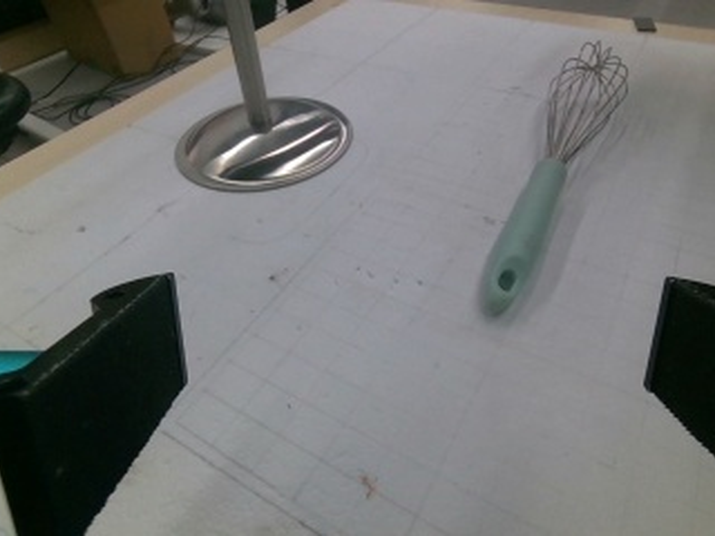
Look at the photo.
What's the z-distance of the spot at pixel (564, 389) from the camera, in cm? Maybe 23.2 centimetres.
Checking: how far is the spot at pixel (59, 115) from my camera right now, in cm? Somewhere near 171.0 centimetres.
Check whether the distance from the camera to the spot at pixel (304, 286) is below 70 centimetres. Yep.
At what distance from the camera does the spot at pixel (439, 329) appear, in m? 0.263 metres, roughly.
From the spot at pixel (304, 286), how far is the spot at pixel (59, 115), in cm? Just about 182.8 centimetres.
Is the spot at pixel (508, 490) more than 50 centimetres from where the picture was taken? Nope.
